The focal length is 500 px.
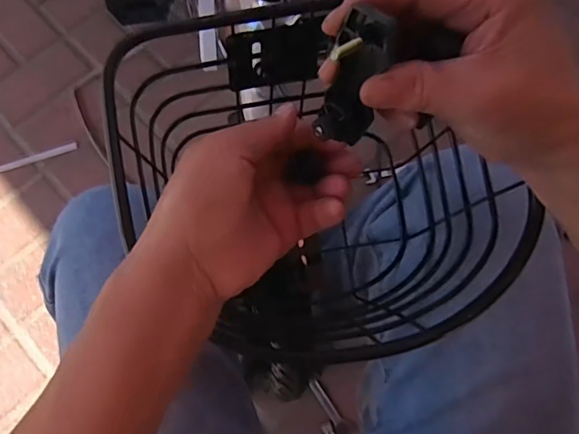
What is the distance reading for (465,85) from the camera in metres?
0.22

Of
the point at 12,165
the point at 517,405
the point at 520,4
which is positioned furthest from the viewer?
the point at 12,165

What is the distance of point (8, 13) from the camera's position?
939 millimetres

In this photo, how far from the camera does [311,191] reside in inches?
11.58

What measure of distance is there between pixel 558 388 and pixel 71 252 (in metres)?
0.37

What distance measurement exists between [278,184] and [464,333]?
20.0cm

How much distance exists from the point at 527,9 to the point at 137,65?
0.86 m

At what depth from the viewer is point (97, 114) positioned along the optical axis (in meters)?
0.92

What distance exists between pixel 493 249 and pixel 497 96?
0.13 m

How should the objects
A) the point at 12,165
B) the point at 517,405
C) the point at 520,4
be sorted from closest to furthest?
1. the point at 520,4
2. the point at 517,405
3. the point at 12,165

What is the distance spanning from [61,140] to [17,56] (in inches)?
7.96

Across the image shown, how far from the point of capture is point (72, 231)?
0.36 meters

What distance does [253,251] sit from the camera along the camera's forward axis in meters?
0.27

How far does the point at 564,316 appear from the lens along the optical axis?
0.40m

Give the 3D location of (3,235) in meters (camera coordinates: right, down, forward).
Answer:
(-0.506, 0.033, 0.834)

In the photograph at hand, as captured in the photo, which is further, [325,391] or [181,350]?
[325,391]

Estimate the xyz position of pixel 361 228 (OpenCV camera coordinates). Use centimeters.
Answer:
(6.4, 1.0, 47.4)

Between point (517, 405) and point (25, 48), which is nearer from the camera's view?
point (517, 405)

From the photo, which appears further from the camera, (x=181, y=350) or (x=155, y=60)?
(x=155, y=60)

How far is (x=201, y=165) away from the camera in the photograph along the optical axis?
9.19 inches

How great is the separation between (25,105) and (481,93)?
2.981ft

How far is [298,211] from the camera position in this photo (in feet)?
0.94

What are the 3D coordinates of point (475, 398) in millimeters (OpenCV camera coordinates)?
(131, 130, 383)
